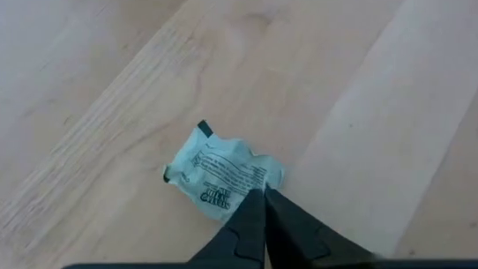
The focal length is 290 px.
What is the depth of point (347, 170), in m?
0.113
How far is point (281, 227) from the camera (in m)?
0.077
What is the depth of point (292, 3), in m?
0.143
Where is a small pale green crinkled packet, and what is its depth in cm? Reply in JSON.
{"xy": [215, 170], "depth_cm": 11.1}
